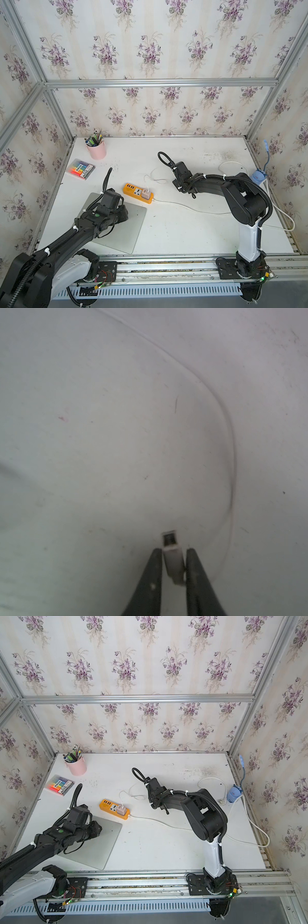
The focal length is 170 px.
<question>Fingertips to the small white connector at pixel x=171, y=542: how far? I need it in cm. Number only.</question>
<answer>0.9</answer>
